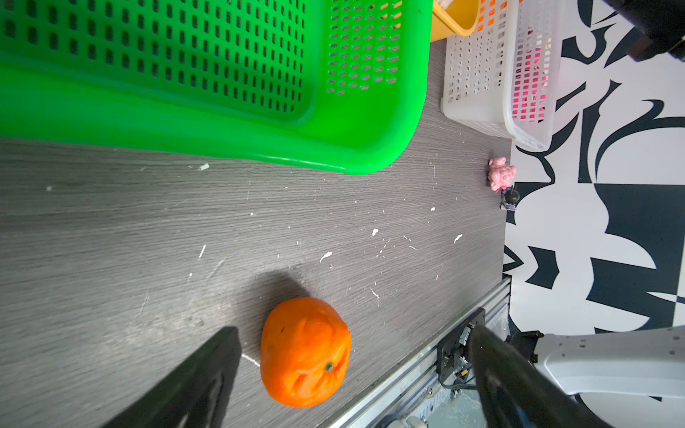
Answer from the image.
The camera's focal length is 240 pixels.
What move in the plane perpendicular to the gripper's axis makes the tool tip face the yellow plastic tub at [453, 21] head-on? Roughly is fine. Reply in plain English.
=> You'd go 11 cm right and 14 cm up.
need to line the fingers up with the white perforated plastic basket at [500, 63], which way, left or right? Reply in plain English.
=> Easy: right.
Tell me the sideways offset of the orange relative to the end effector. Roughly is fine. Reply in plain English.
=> My estimate is 3 cm left.
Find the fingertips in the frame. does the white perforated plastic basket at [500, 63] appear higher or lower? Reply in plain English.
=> The white perforated plastic basket at [500, 63] is higher in the frame.
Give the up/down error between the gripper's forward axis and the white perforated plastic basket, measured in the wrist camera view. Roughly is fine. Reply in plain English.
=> A correction of 10 cm up.
